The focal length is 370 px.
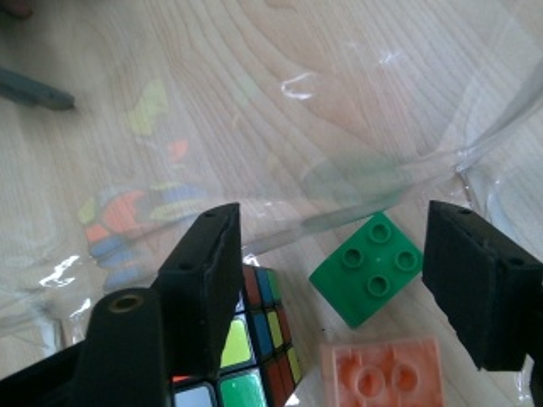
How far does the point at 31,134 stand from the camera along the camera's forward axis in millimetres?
245

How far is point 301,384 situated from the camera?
17.2 centimetres

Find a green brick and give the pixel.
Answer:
(369,270)

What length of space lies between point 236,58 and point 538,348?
0.682 ft

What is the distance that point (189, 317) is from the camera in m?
0.066

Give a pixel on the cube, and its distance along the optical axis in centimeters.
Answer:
(253, 348), 12.7 centimeters

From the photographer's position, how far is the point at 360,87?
0.657 feet

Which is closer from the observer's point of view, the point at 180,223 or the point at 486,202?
the point at 486,202

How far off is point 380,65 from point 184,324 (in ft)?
0.601

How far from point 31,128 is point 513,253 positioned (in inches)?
10.73

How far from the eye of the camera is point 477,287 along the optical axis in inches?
2.93

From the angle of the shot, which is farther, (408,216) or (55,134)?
(55,134)

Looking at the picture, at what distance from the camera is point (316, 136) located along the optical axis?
200 mm

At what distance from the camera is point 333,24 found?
8.41 inches

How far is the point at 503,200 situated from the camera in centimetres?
17.0

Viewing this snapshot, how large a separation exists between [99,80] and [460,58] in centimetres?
21.8

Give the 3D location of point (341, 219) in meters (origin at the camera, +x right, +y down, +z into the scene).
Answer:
(0.036, 0.008, 0.186)

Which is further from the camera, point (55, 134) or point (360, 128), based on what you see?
point (55, 134)

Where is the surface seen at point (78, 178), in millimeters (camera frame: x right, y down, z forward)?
(-114, -15, 229)

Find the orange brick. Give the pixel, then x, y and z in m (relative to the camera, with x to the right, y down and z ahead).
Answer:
(380, 377), at (0.045, 0.071, 0.147)
